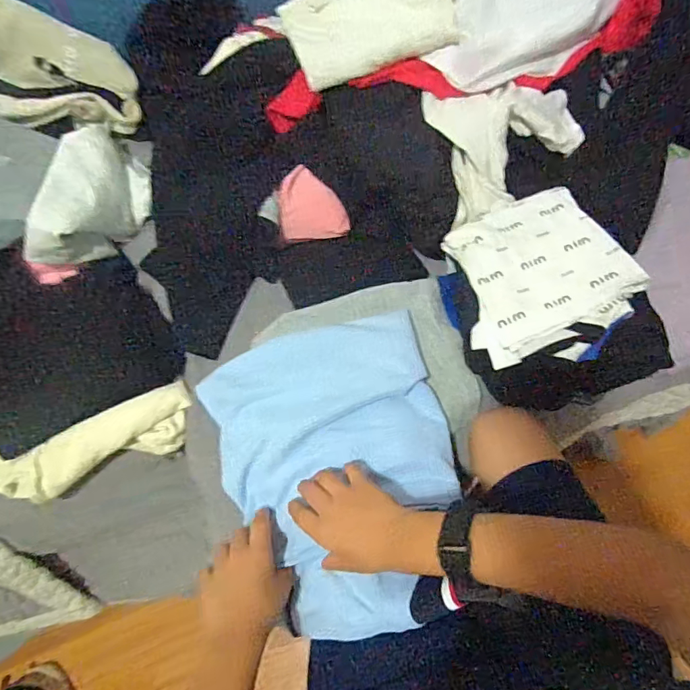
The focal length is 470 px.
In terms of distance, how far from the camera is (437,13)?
1.946 ft

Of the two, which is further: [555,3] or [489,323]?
[555,3]

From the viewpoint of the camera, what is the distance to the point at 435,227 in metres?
0.63

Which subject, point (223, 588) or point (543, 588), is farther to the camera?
point (223, 588)

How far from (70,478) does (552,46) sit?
79.7 cm

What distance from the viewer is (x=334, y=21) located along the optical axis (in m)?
0.63

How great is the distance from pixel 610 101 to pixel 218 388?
2.063 ft

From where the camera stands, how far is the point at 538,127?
0.57m

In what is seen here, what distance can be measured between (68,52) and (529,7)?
0.60 meters

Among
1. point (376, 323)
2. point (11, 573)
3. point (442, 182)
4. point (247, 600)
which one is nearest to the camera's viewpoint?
point (247, 600)

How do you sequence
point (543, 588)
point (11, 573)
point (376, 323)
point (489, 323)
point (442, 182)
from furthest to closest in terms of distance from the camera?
point (11, 573), point (442, 182), point (376, 323), point (489, 323), point (543, 588)

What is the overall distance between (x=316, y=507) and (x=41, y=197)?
48.1cm

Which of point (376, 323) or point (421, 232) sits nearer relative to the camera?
point (376, 323)

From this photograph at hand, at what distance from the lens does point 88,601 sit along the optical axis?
2.688 feet

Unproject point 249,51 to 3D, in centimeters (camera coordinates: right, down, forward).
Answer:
(-10.8, -37.2, 64.3)

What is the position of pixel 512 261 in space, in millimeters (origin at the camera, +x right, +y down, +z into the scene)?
(199, -97, 522)

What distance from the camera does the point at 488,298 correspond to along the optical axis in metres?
0.51

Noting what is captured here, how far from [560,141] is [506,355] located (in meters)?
0.30

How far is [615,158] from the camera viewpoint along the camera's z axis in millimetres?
587

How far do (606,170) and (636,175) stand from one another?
0.04 meters

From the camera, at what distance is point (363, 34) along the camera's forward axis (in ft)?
2.03

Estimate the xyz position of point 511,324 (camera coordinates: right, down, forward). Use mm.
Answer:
(188, -23, 495)

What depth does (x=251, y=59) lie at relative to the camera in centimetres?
64.4
